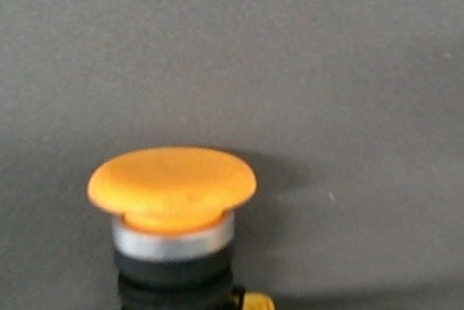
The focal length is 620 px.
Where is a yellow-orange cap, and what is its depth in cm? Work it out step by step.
Pixel: (167, 191)
Edge pixels: (87, 191), (254, 191)
Apparent span = 254 - 87 = 167 px
Real span ~ 4.0 cm
Depth = focal length * real span / apparent span = 620 * 4.0 / 167 = 14.9 cm
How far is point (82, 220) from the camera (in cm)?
17.1
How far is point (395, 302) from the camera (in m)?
0.18
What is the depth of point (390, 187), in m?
0.17
